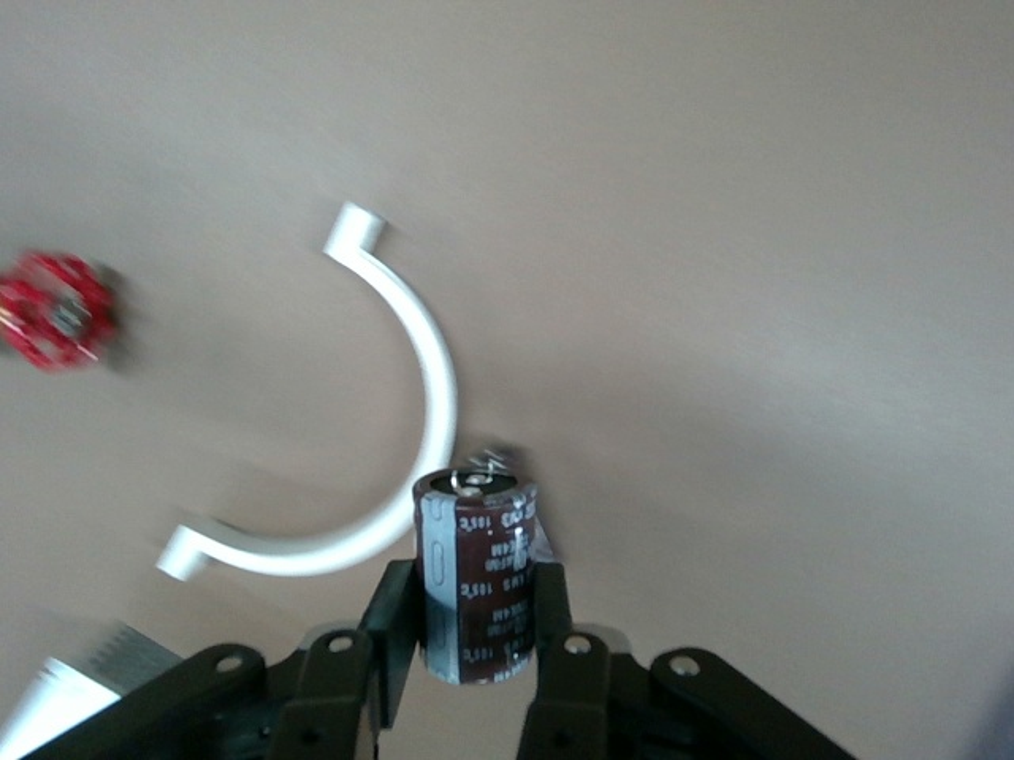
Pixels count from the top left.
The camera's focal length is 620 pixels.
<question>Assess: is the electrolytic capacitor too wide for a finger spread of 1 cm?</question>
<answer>Yes.</answer>
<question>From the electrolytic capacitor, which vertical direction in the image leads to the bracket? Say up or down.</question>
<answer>up</answer>
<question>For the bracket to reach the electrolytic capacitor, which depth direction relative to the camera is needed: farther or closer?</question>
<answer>closer</answer>
